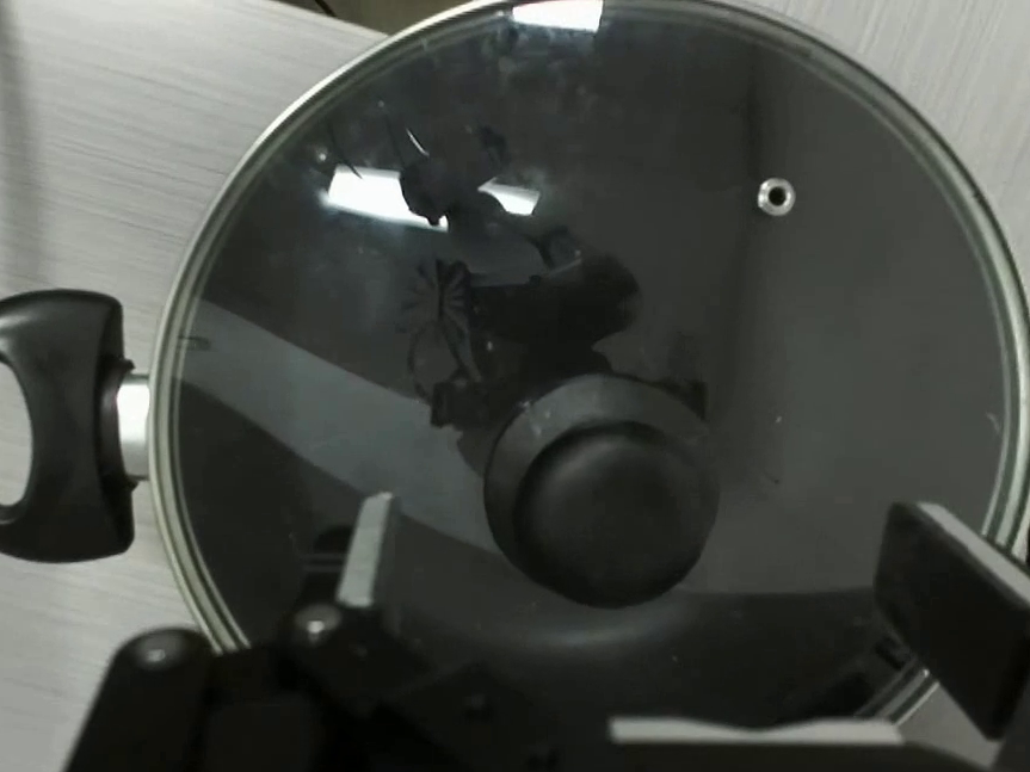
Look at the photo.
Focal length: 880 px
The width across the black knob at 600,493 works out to 5.5 cm.
